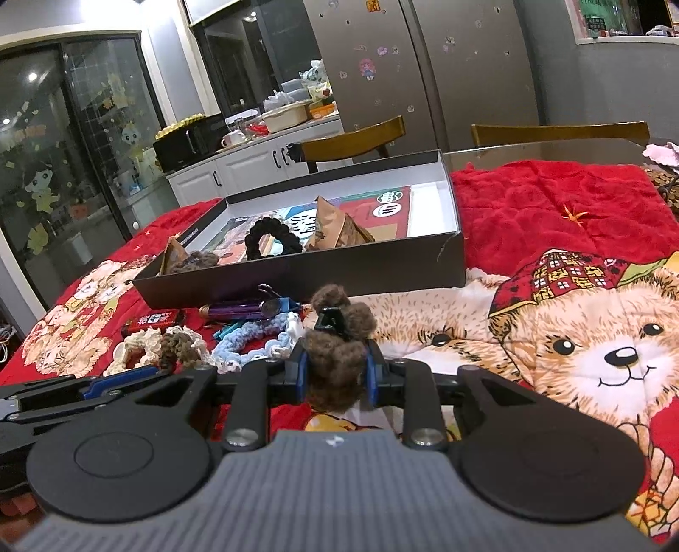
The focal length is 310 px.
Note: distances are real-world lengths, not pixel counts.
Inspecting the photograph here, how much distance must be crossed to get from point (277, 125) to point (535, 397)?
79.59 inches

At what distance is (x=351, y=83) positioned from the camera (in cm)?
123.0

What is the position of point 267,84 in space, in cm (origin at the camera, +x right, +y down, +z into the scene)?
(-50.9, -138.3, 203.8)

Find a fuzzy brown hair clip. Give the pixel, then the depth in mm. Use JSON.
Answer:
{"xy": [339, 339], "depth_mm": 135}

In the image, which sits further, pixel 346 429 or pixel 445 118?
pixel 445 118

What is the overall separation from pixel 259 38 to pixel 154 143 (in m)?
1.098

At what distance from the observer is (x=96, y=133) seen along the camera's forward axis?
1.518 m

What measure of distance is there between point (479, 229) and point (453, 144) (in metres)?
1.234

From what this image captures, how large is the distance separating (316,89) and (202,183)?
1.005 meters

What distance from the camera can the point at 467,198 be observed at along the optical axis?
0.315 m

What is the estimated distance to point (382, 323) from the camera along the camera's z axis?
0.653 feet

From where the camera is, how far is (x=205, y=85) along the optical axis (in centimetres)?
201.8

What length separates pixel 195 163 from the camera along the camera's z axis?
1.950 metres

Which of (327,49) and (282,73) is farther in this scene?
(282,73)

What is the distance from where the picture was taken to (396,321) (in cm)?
19.7

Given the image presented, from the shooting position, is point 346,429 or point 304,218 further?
point 304,218

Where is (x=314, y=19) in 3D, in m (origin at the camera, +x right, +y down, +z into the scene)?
(-0.095, -1.102, 1.075)

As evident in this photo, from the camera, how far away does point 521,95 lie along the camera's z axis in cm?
109.5
